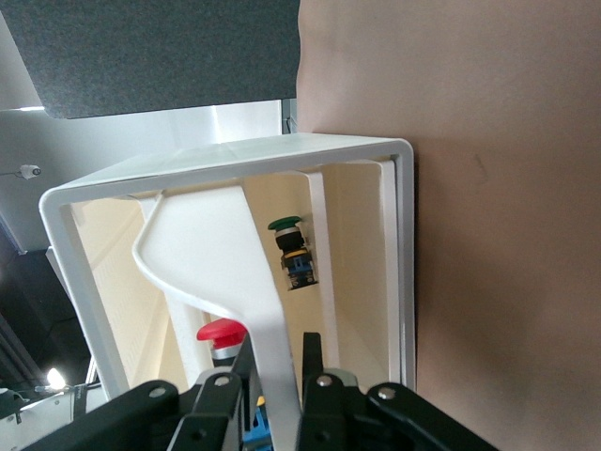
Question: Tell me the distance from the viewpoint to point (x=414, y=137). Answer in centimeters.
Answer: 31.6 cm

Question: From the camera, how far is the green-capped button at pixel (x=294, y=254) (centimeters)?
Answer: 38.6 cm

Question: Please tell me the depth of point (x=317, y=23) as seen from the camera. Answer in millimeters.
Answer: 518 mm

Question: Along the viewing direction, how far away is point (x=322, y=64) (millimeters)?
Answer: 528 mm

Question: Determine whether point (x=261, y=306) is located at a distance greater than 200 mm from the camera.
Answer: No

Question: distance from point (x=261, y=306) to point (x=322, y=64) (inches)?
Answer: 18.9 in

